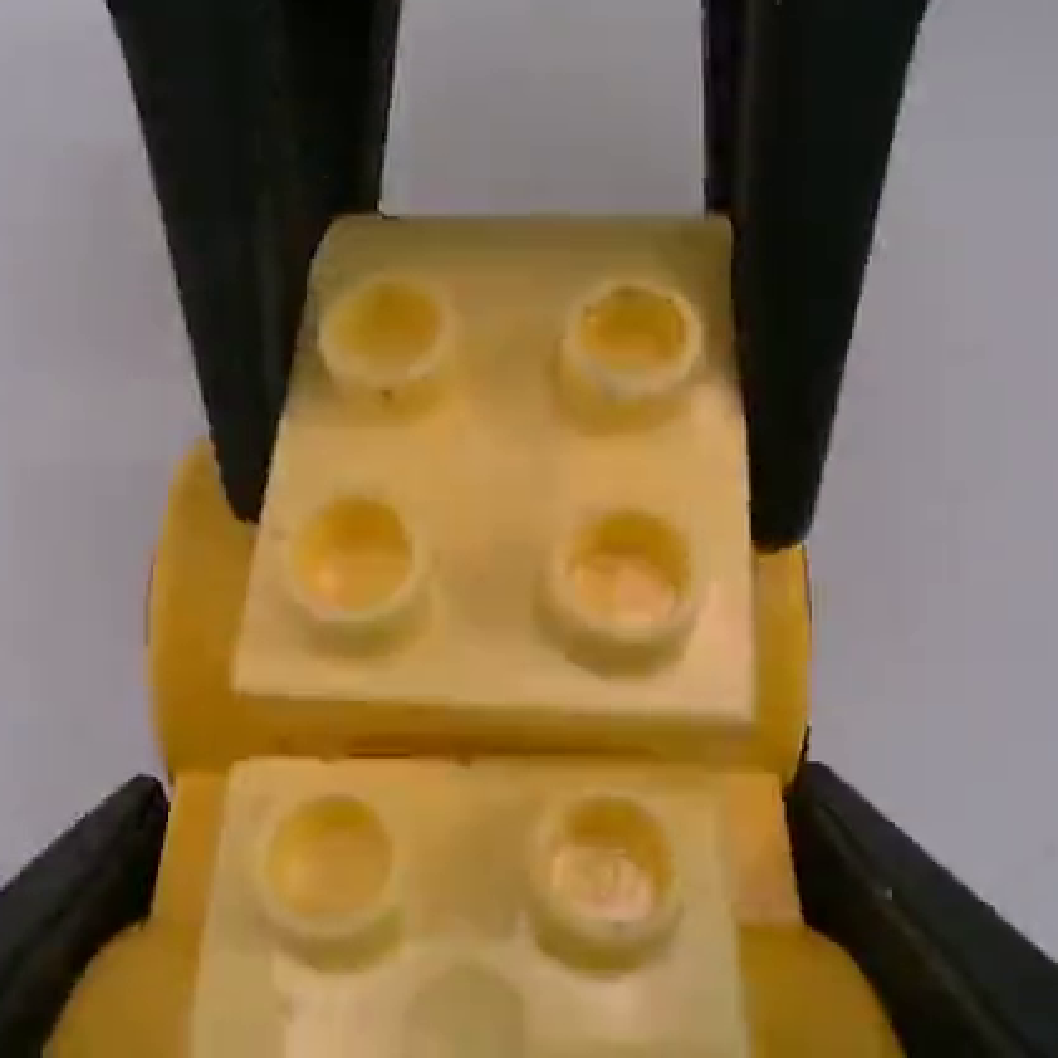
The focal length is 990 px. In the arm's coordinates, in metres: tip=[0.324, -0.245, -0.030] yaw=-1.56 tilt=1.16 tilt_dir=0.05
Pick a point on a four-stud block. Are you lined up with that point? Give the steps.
Four-stud block: at (501, 488)
Going straight down, the gripper lands at: (476, 825)
Error right in the picture ≈ 0.005 m
Error up in the picture ≈ 0.007 m
Picture right, in the arm's axes = (cos(yaw), sin(yaw)) = (cos(-1.56), sin(-1.56)) = (0.011, -1.000)
Picture up, in the arm's axes = (-sin(yaw), cos(yaw)) = (1.000, 0.011)
Move = error right × picture right + error up × picture up = 0.005 × (0.011, -1.000) + 0.007 × (1.000, 0.011) = (0.007, -0.005) m
Target = tip + move = (0.324, -0.245) + (0.007, -0.005) = (0.331, -0.250) m
Length of the move = √(0.007² + (-0.005)²) = 0.009 m
Lined up (within 0.02 m)? 0.009 < 0.02, so yes
